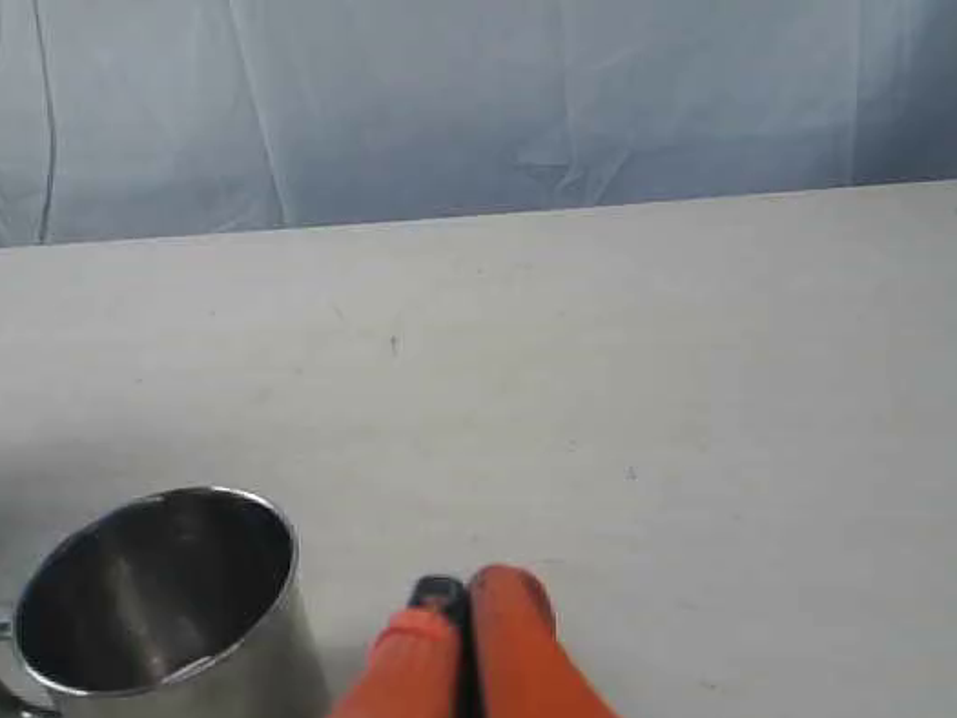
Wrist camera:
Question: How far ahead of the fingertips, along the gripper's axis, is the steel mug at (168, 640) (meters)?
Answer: Approx. 0.169 m.

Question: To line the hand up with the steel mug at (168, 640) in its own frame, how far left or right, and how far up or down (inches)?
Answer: Move the gripper 4.2 in left and 4.7 in down.

